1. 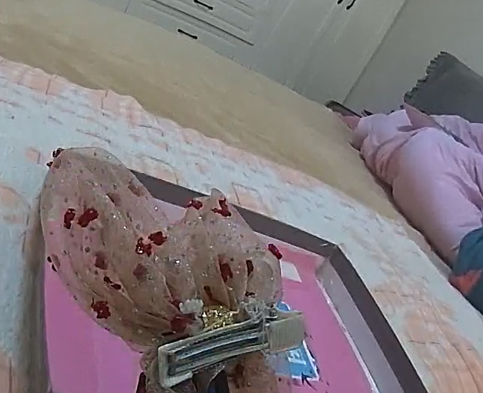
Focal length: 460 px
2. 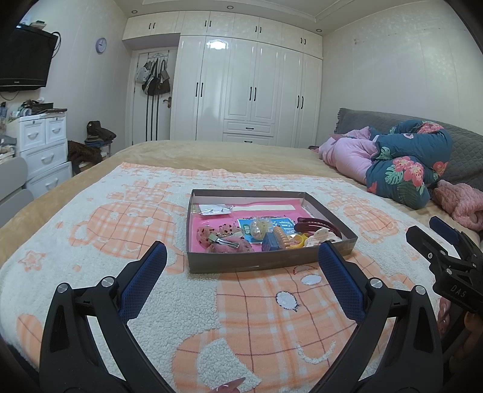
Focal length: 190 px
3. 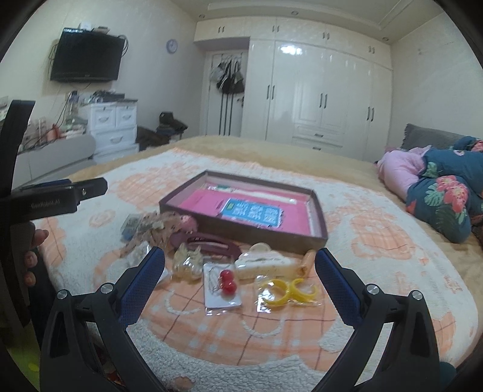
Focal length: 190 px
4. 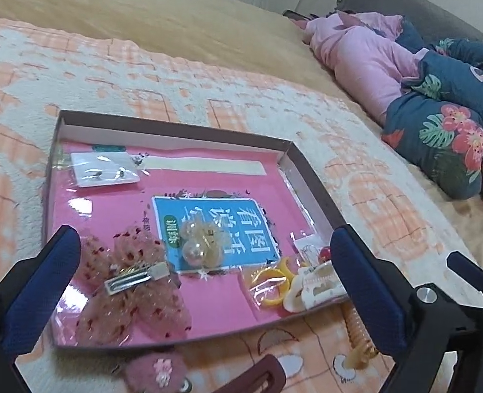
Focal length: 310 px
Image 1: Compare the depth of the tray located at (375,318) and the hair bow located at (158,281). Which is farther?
the tray
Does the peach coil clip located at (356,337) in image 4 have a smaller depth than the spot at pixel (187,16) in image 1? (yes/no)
yes
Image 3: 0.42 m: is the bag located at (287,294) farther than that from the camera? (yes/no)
no
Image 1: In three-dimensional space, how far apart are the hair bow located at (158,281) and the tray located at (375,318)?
0.349 m
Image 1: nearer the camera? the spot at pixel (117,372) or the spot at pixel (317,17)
the spot at pixel (117,372)
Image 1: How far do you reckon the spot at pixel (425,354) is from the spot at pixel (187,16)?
2.511 m
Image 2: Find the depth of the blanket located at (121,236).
0.278 m
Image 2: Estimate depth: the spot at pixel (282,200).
0.483 m
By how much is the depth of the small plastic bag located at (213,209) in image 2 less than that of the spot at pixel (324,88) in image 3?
1.790 m
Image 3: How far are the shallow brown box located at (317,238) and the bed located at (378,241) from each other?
0.184 m
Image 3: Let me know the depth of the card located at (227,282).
0.192 m
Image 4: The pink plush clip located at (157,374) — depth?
0.160 m
